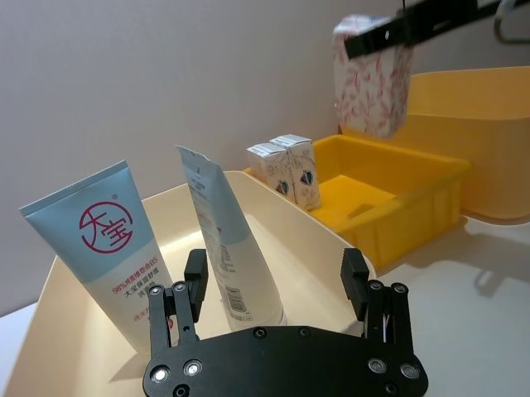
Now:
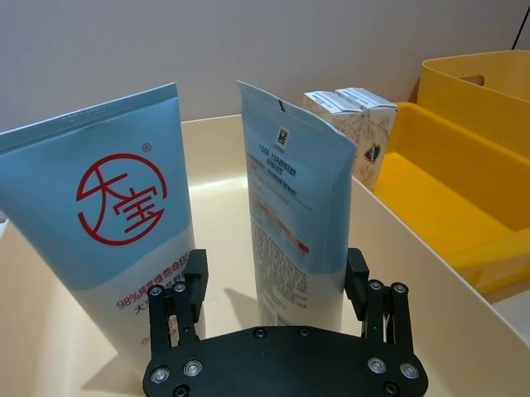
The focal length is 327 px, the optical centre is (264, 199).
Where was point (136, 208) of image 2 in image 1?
[115, 231]
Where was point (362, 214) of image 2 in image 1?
[289, 219]
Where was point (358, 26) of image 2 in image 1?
[275, 93]
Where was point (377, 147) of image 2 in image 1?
[308, 172]
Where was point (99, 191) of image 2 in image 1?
[91, 223]
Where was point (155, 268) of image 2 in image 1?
[133, 267]
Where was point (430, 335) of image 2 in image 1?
[339, 285]
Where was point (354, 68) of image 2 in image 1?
[283, 121]
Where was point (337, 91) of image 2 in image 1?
[270, 141]
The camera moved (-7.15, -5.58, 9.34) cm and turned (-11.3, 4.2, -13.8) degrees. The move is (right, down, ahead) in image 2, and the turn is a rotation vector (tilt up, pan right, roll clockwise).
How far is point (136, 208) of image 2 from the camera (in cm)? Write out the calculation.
Same point in image 1: (115, 231)
Lens distortion: small
Without the rotation = (115, 231) rotated by (11.3, -4.2, 13.8) degrees = (88, 126)
Shift in y = 126 − 208 = -82 px
Pixels from centre = 126 − 199 = -73 px
Depth = (focal length × move down − pixels from centre × move ahead) / shift = (327 × (-5.58) − (-73) × 9.34) / (-82) = (-1824.66 − (-681.82)) / (-82) = -1142.84 / (-82) = 13.9 cm
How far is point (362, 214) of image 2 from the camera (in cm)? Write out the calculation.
Same point in image 1: (289, 219)
Lens distortion: small
Without the rotation = (289, 219) rotated by (11.3, -4.2, 13.8) degrees = (267, 157)
Shift in x = 267 − 362 = -95 px
Pixels from centre = 267 − 264 = 3 px
Depth = (focal length × move right − pixels from centre × move ahead) / shift = (327 × (-7.15) − 3 × 9.34) / (-95) = (-2338.05 − 28.02) / (-95) = -2366.07 / (-95) = 24.9 cm
